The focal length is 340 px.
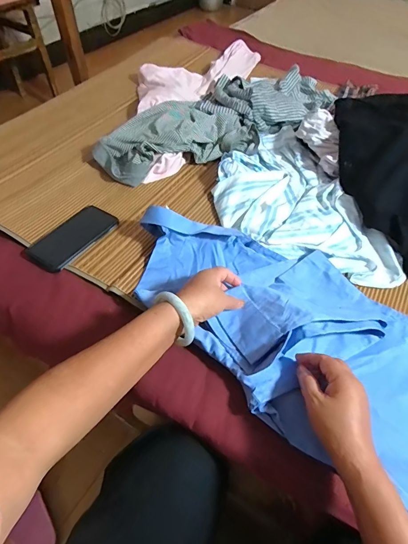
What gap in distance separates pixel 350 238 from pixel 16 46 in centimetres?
182.6

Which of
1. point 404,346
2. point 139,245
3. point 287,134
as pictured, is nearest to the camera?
point 404,346

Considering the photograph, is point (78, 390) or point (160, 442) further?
point (160, 442)

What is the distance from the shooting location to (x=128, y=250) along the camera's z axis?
612mm

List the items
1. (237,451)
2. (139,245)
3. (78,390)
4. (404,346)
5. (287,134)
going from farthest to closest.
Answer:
(287,134)
(139,245)
(404,346)
(237,451)
(78,390)

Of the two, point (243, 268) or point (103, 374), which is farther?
point (243, 268)

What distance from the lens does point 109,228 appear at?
639 millimetres

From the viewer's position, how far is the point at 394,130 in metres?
0.656

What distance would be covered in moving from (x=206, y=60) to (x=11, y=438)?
3.875 feet

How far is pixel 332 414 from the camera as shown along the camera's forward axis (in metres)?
0.371

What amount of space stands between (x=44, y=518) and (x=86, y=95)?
105.4 centimetres

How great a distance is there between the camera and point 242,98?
2.801ft

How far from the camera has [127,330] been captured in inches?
15.35

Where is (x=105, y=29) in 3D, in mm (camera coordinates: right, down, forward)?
(-590, -1457, 2037)

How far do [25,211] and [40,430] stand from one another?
461 mm

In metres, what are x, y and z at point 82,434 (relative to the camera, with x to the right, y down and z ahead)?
(-0.130, 0.173, 0.363)

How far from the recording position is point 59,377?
349mm

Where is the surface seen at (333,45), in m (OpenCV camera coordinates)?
(0.551, -0.969, 1.450)

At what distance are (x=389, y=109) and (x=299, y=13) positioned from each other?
123.4 cm

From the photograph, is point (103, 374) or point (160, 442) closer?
point (103, 374)

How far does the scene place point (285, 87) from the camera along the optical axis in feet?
3.224

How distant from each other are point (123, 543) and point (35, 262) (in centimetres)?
43.1

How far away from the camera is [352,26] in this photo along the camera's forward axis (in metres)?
1.556
